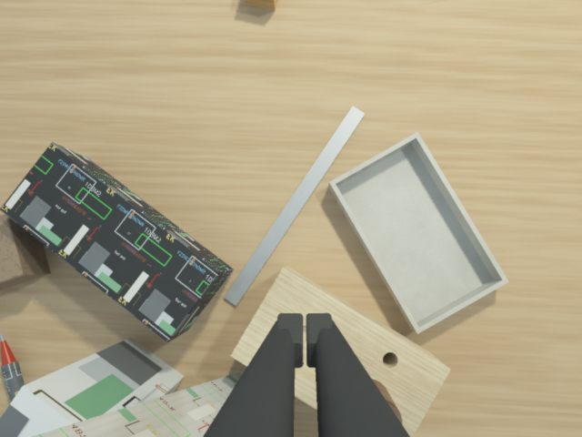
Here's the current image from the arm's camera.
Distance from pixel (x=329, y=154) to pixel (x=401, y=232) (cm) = 8.0
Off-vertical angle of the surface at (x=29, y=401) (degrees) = 90
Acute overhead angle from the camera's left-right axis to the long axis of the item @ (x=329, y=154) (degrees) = 56
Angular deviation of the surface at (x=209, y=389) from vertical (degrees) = 0
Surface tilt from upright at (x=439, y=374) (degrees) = 90
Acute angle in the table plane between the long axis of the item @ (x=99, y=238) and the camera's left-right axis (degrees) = 37
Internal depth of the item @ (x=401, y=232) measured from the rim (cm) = 1.7
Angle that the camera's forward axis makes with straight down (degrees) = 5
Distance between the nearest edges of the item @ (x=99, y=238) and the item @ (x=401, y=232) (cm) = 9.4
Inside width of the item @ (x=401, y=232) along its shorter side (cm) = 6.7
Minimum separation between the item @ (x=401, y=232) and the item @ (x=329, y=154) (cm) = 0.7
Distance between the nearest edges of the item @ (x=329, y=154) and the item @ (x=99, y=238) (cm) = 0.6
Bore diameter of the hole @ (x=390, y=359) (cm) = 0.9
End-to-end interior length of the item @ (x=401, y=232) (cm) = 11.7
